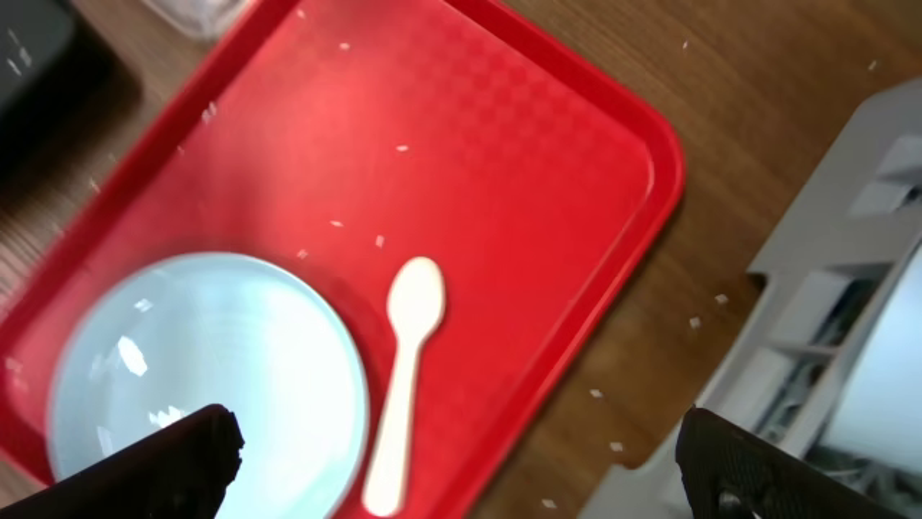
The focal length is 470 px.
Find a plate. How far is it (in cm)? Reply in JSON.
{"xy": [203, 381], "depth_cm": 29.2}
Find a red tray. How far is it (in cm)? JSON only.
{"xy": [504, 144], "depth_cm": 31.2}
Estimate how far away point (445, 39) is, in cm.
31.9
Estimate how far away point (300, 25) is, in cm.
31.9
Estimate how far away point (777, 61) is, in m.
0.326
